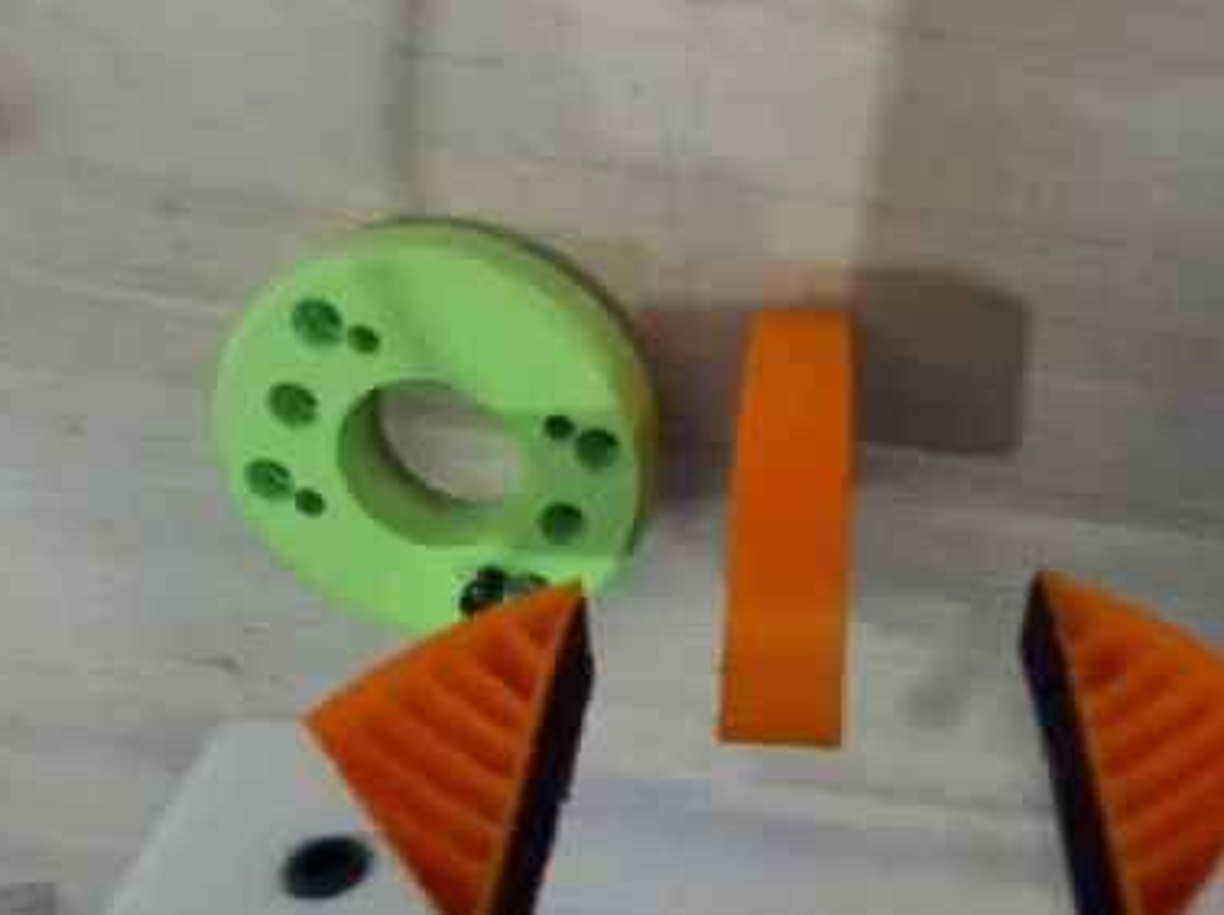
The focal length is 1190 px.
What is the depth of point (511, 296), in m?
0.220
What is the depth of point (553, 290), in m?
0.225
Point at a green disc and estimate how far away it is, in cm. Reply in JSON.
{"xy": [433, 306], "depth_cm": 22.1}
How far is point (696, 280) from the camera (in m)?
0.237
